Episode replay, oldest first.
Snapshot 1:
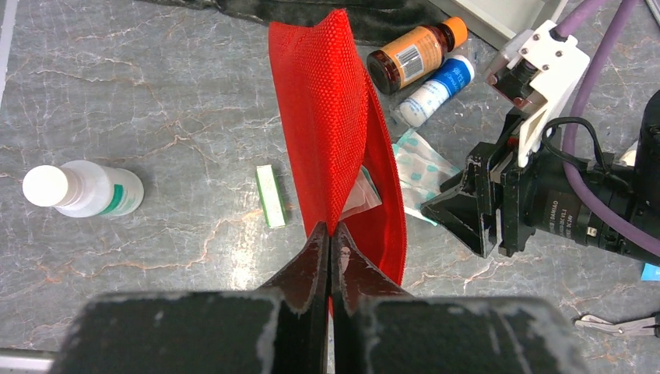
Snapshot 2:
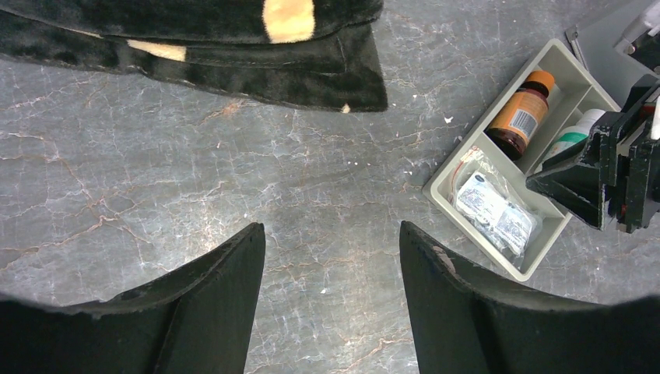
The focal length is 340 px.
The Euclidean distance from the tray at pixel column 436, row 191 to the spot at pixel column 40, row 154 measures 0.358 m.
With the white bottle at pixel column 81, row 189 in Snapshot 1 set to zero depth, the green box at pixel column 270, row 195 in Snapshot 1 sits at 0.063 m.
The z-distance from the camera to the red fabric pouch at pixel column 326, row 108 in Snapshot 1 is 0.105 m.
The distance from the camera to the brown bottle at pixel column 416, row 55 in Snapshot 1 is 0.315 m.
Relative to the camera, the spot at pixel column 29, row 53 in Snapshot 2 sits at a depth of 0.288 m.
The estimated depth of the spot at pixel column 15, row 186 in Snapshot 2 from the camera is 0.285 m.
